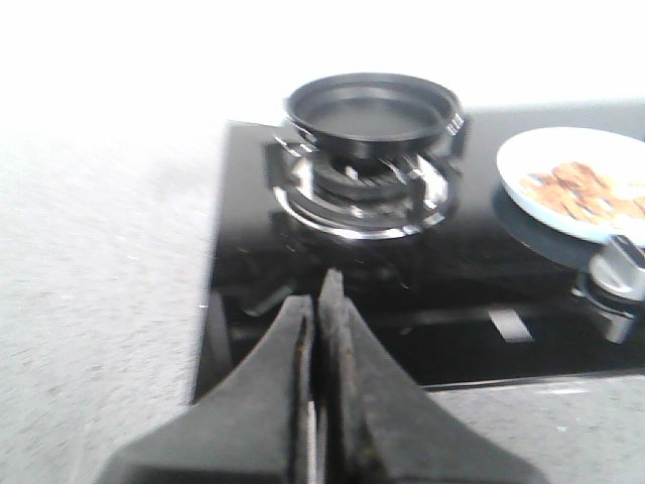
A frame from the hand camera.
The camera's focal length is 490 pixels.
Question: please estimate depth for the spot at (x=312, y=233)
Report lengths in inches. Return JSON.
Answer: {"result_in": 17.5}

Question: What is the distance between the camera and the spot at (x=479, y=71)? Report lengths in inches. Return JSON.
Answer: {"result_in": 29.0}

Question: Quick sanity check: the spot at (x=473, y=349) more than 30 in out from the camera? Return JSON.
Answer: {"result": false}

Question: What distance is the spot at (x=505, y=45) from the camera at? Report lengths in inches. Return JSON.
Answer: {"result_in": 28.2}

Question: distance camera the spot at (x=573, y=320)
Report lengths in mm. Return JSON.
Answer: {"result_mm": 356}

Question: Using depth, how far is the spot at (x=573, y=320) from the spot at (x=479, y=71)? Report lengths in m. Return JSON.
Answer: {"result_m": 0.481}

